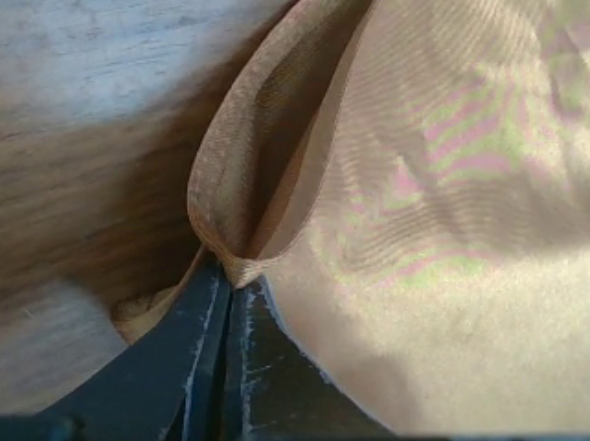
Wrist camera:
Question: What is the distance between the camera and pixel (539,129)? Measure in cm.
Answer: It's roughly 23.4cm from the lens.

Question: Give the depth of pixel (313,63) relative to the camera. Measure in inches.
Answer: The depth is 7.1in.

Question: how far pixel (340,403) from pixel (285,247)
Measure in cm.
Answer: Approximately 10.1cm.

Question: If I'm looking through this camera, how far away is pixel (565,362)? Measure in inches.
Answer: Depth: 11.1in.

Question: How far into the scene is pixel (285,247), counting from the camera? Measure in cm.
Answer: Estimated at 18.2cm.

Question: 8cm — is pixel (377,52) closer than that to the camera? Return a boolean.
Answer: False

